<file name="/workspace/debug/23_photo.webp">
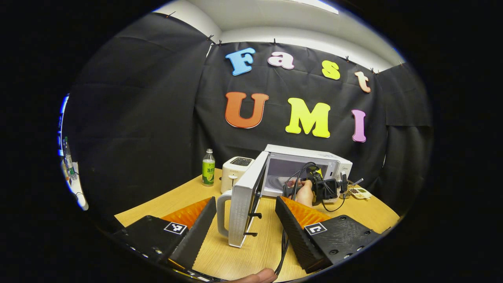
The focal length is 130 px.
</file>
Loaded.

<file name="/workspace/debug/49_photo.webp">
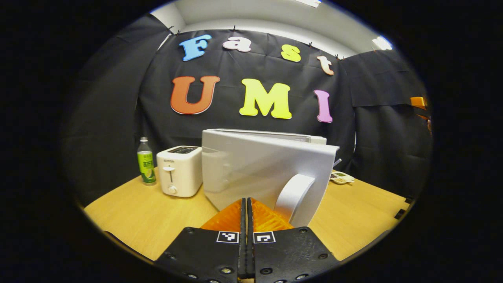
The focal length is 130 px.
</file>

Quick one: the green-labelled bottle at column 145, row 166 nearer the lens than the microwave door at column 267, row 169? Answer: no
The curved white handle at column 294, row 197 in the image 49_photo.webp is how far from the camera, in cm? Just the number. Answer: 10.9
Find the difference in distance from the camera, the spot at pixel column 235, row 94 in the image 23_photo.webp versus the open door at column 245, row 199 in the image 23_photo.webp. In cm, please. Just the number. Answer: 68.0
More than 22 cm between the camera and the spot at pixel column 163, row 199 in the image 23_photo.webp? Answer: yes
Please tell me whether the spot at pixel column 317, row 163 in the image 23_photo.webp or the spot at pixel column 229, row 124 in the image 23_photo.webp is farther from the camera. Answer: spot at pixel column 229, row 124 in the image 23_photo.webp
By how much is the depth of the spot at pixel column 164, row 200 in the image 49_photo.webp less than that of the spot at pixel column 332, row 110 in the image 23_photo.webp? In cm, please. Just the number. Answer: 47.7
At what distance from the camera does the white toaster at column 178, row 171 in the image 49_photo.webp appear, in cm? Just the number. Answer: 31.2
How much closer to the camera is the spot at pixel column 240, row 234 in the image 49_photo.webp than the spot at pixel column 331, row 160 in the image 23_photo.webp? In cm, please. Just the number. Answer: 37.0
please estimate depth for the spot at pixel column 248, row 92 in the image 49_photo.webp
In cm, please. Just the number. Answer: 72.6
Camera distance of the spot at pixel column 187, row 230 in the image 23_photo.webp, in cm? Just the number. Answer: 6.1
